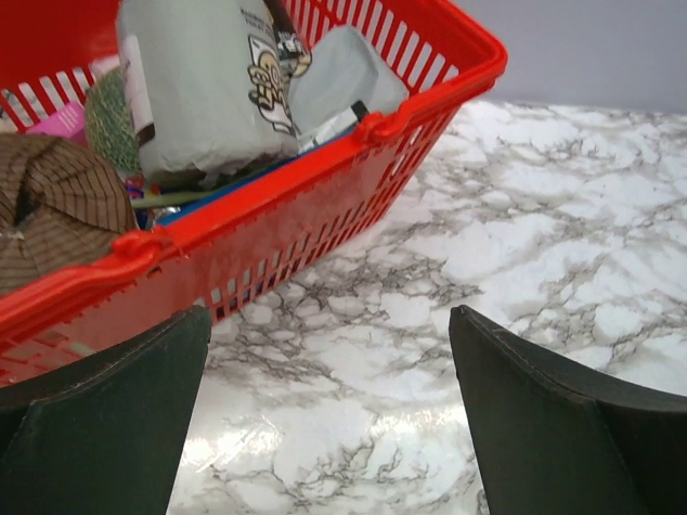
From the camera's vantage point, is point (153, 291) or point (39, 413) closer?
point (39, 413)

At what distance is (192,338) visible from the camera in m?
0.133

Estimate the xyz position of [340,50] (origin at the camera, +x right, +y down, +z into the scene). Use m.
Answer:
(-0.002, -0.172, 0.352)

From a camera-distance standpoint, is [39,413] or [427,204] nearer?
[39,413]

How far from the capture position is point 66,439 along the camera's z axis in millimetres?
74

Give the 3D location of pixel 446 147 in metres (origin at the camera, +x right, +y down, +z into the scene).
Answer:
(0.147, -0.155, 0.603)

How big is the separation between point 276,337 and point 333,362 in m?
0.063

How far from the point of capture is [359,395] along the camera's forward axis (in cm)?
41.8

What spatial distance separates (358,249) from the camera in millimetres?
498

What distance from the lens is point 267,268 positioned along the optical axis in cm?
37.2

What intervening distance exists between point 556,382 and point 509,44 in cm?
64.3

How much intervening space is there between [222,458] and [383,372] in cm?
17.0

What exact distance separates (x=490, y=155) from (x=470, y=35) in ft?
1.004

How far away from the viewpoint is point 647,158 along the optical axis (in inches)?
26.27

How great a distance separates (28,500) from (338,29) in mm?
375

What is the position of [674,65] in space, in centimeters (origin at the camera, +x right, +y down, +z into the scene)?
(51.9, -30.1, 65.9)

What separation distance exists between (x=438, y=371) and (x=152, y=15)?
1.282 feet

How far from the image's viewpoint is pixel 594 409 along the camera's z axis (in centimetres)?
6.3

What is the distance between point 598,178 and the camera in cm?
62.6

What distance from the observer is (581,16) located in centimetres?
57.0

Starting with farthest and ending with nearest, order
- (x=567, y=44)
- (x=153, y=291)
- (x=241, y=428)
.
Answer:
1. (x=567, y=44)
2. (x=241, y=428)
3. (x=153, y=291)

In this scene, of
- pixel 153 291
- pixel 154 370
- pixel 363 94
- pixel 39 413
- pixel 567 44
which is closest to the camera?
pixel 39 413
